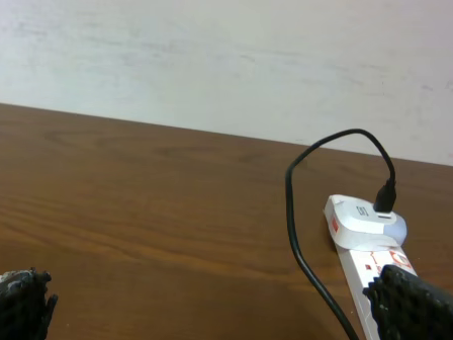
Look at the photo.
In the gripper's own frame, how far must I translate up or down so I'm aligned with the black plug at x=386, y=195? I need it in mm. 81 down
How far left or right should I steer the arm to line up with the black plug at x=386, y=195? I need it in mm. 185 to the right
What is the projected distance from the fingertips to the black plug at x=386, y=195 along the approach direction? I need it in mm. 226
